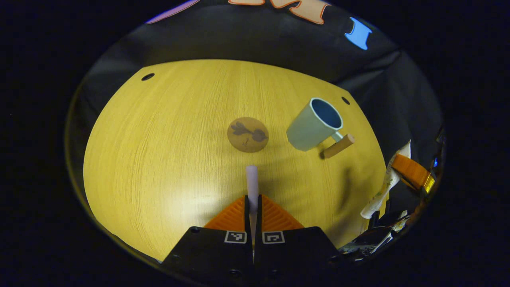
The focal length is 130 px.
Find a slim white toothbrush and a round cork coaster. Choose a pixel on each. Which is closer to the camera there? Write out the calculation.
Slim white toothbrush: at (252, 181), depth ~ 13.4 cm
Round cork coaster: at (248, 134), depth ~ 25.0 cm
Depths: 13.4 < 25.0
Closer to the camera: slim white toothbrush
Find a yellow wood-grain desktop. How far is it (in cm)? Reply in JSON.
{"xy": [159, 152], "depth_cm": 19.1}
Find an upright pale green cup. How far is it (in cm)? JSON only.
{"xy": [315, 124], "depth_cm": 18.7}
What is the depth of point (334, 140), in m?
0.30
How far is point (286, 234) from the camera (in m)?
0.07
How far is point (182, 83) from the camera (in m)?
0.28
